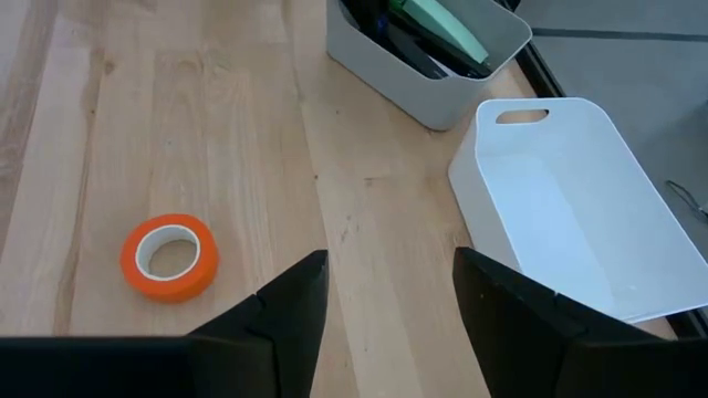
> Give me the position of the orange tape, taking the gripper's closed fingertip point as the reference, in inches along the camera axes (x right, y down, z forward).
(-5.9, 0.1, 6.0)
